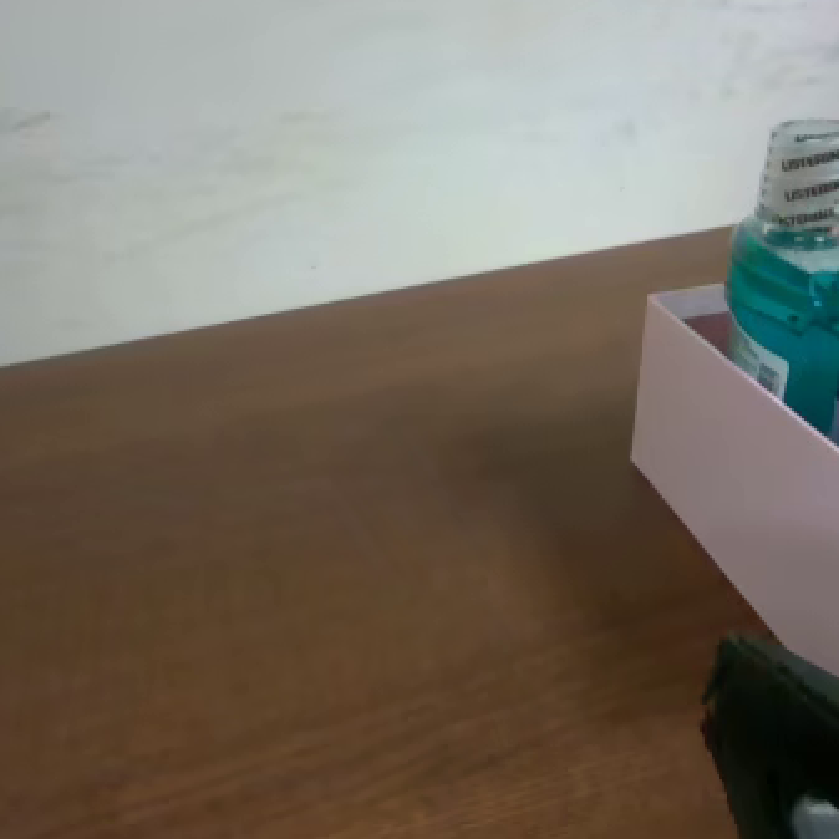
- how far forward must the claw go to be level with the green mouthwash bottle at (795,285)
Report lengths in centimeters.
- roughly 20.9 cm
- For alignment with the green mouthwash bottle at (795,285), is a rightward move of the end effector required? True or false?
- true
